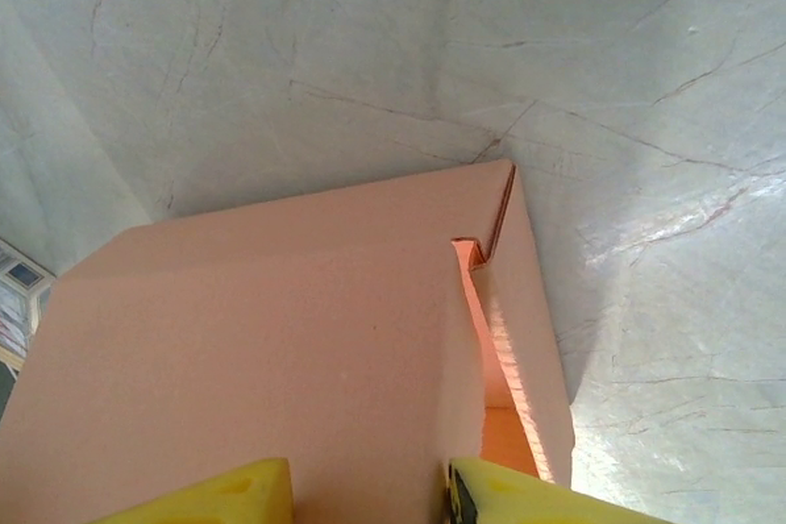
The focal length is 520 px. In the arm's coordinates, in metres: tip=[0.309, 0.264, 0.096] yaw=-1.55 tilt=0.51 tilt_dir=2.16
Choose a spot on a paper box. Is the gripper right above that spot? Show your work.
Paper box: at (302, 328)
Spot straight below the gripper: (366, 485)
Gap right in the image ~ -0.028 m
Gap up in the image ~ 0.004 m
Image right, in the arm's axes = (cos(yaw), sin(yaw)) = (cos(-1.55), sin(-1.55)) = (0.021, -1.000)
Image up, in the arm's axes = (-sin(yaw), cos(yaw)) = (1.000, 0.021)
Move = gap right * image right + gap up * image up = -0.028 * (0.021, -1.000) + 0.004 * (1.000, 0.021) = (0.003, 0.028) m
Target = tip + move = (0.309, 0.264) + (0.003, 0.028) = (0.312, 0.292) m
Distance to move = sqrt(0.003**2 + 0.028**2) = 0.028 m
Lined up (within 0.02 m)? 0.028 >= 0.02, so no
